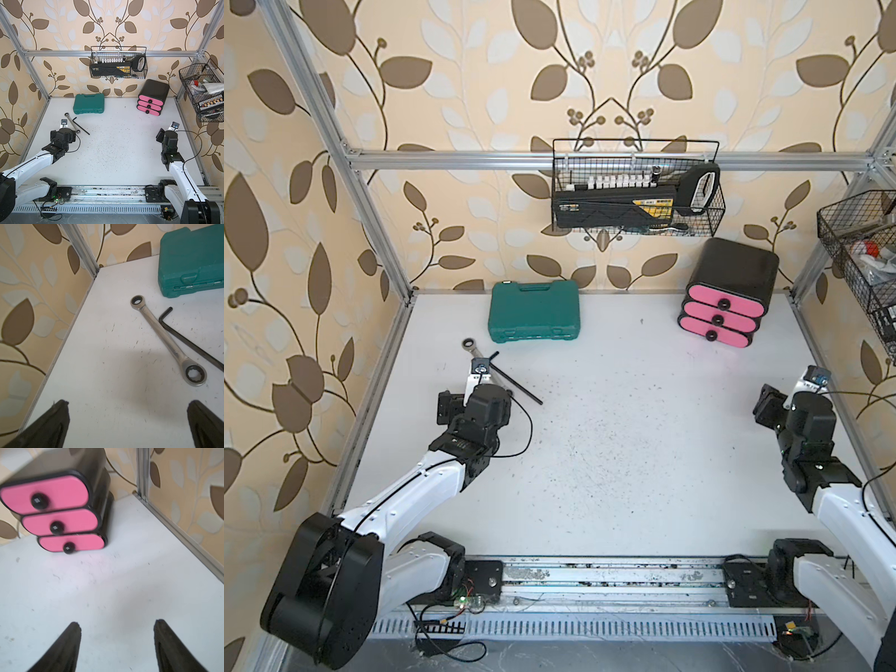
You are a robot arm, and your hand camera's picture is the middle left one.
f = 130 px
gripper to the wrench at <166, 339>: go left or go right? right
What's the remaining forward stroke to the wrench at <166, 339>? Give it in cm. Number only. 14.6
